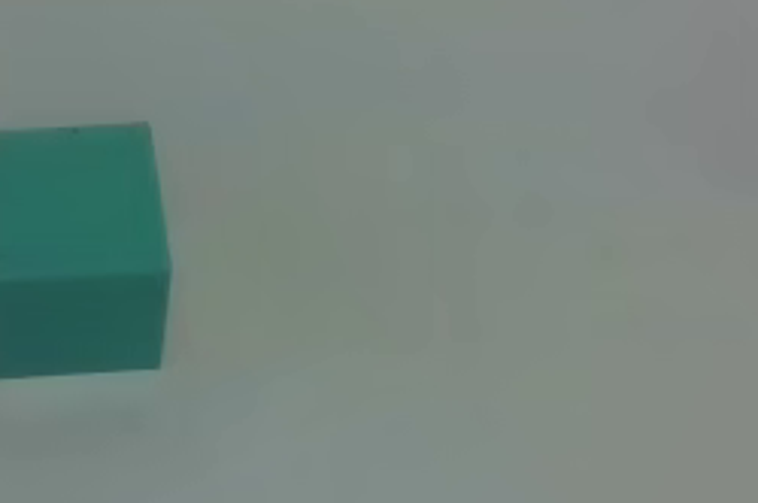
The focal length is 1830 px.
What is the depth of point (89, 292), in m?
0.382
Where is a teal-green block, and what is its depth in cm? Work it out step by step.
Pixel: (68, 253)
Edges: (64, 129), (77, 374)
Apparent size = sqrt((77 - 64)^2 + (374 - 129)^2) = 245 px
Real size: about 5.3 cm
Depth = focal length * real size / apparent size = 1830 * 5.3 / 245 = 39.6 cm
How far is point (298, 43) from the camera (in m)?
0.468
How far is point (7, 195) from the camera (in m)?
0.388
